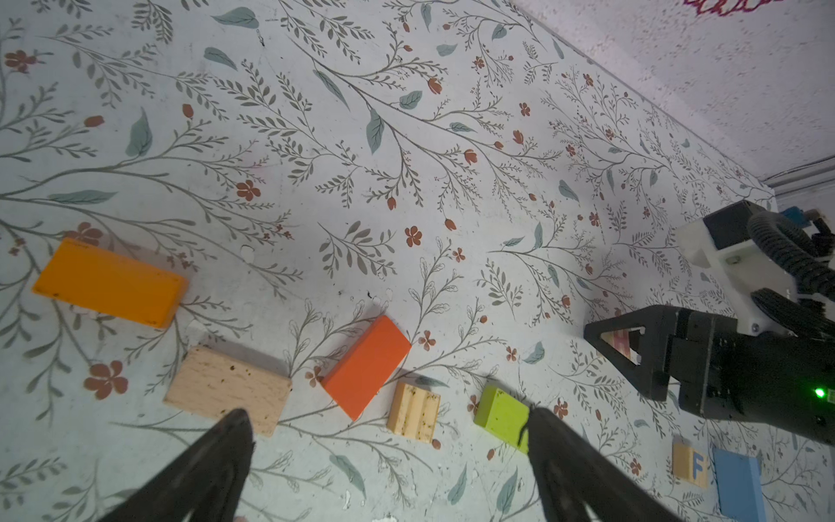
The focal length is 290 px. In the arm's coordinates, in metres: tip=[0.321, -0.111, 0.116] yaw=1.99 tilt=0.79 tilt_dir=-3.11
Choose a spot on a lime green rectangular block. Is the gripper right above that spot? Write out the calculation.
Lime green rectangular block: at (502, 414)
Spot straight below the gripper: (334, 384)
Gap right in the picture ~ 0.130 m
Gap up in the picture ~ -0.027 m
Picture right, in the arm's axes = (cos(yaw), sin(yaw)) = (cos(1.99), sin(1.99)) = (-0.407, 0.913)
Picture up, in the arm's axes = (-sin(yaw), cos(yaw)) = (-0.913, -0.407)
Move = gap right * picture right + gap up * picture up = 0.130 * (-0.407, 0.913) + (-0.027) * (-0.913, -0.407) = (-0.028, 0.130) m
Target = tip + move = (0.321, -0.111) + (-0.028, 0.130) = (0.293, 0.019) m
Length of the move = sqrt((-0.028)**2 + 0.130**2) = 0.133 m
Lined up (within 0.02 m)? 0.133 >= 0.02, so no
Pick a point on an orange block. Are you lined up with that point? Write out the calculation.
Orange block: at (102, 281)
Spot straight below the gripper: (334, 384)
Gap right in the picture ~ -0.124 m
Gap up in the picture ~ 0.054 m
Picture right, in the arm's axes = (cos(yaw), sin(yaw)) = (cos(1.99), sin(1.99)) = (-0.407, 0.913)
Picture up, in the arm's axes = (-sin(yaw), cos(yaw)) = (-0.913, -0.407)
Move = gap right * picture right + gap up * picture up = -0.124 * (-0.407, 0.913) + 0.054 * (-0.913, -0.407) = (0.001, -0.135) m
Target = tip + move = (0.321, -0.111) + (0.001, -0.135) = (0.322, -0.246) m
Length of the move = sqrt(0.001**2 + (-0.135)**2) = 0.135 m
Lined up (within 0.02 m)? 0.135 >= 0.02, so no
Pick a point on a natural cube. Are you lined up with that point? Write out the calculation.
Natural cube: at (688, 461)
Spot straight below the gripper: (334, 384)
Gap right in the picture ~ 0.365 m
Gap up in the picture ~ -0.088 m
Picture right, in the arm's axes = (cos(yaw), sin(yaw)) = (cos(1.99), sin(1.99)) = (-0.407, 0.913)
Picture up, in the arm's axes = (-sin(yaw), cos(yaw)) = (-0.913, -0.407)
Move = gap right * picture right + gap up * picture up = 0.365 * (-0.407, 0.913) + (-0.088) * (-0.913, -0.407) = (-0.068, 0.369) m
Target = tip + move = (0.321, -0.111) + (-0.068, 0.369) = (0.253, 0.258) m
Length of the move = sqrt((-0.068)**2 + 0.369**2) = 0.375 m
Lined up (within 0.02 m)? 0.375 >= 0.02, so no
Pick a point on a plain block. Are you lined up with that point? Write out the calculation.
Plain block: at (215, 385)
Spot straight below the gripper: (334, 384)
Gap right in the picture ~ -0.065 m
Gap up in the picture ~ 0.004 m
Picture right, in the arm's axes = (cos(yaw), sin(yaw)) = (cos(1.99), sin(1.99)) = (-0.407, 0.913)
Picture up, in the arm's axes = (-sin(yaw), cos(yaw)) = (-0.913, -0.407)
Move = gap right * picture right + gap up * picture up = -0.065 * (-0.407, 0.913) + 0.004 * (-0.913, -0.407) = (0.023, -0.061) m
Target = tip + move = (0.321, -0.111) + (0.023, -0.061) = (0.344, -0.172) m
Length of the move = sqrt(0.023**2 + (-0.061)**2) = 0.065 m
Lined up (within 0.02 m)? 0.065 >= 0.02, so no
